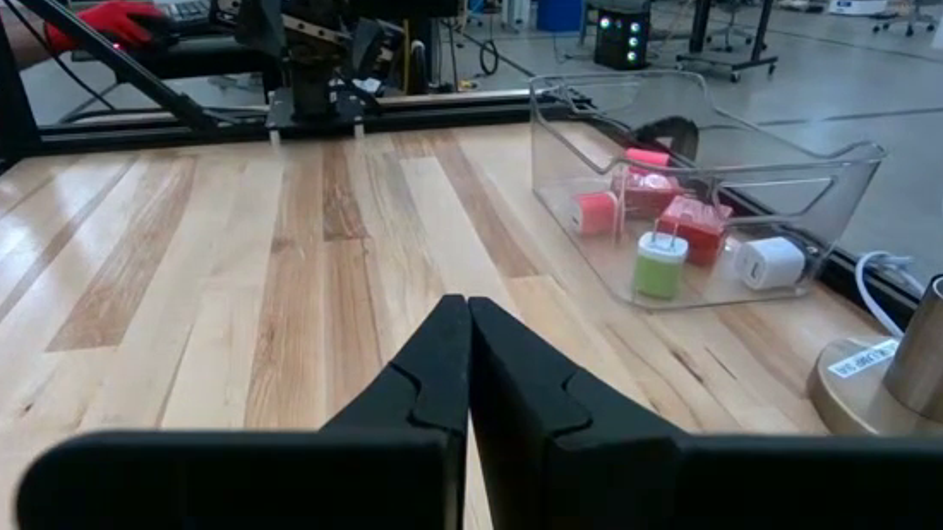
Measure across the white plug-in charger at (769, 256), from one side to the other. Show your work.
True size ≈ 3.5 cm
Edges: (766, 238), (774, 287)
Size in pixels = √((774 - 766)² + (287 - 238)²) = 50 px
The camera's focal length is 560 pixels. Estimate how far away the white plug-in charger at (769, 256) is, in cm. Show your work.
Distance = focal length × true size / size in pixels = 560 × 3.5 / 50 = 39.2 cm
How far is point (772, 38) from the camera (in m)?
5.265
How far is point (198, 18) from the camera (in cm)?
104.6
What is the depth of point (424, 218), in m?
0.510
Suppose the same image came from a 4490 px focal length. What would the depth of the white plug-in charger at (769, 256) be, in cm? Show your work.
Distance = focal length × true size / size in pixels = 4490 × 3.5 / 50 = 314.3 cm
